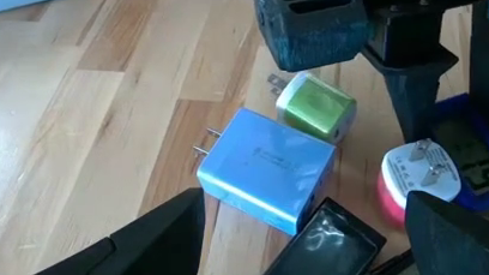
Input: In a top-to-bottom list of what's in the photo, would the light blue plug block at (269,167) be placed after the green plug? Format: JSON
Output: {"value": "yes"}
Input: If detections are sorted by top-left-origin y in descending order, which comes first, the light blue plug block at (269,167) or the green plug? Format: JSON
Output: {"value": "the light blue plug block"}
